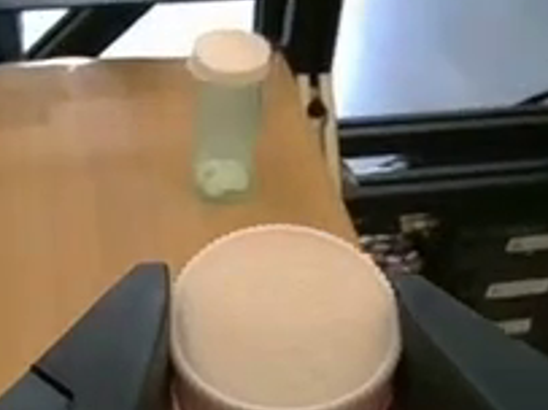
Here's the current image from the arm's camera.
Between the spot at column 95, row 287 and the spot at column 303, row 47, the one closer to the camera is the spot at column 95, row 287.
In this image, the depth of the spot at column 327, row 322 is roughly 103 millimeters.
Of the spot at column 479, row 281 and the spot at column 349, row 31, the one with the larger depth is the spot at column 349, row 31.
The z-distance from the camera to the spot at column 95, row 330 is 85 millimeters.
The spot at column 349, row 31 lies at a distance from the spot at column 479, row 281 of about 1723 millimeters.
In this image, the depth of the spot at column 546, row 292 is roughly 608 millimeters.
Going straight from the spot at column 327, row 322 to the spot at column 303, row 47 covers 337 millimeters.
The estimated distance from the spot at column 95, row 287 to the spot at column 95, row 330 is 212 millimeters.
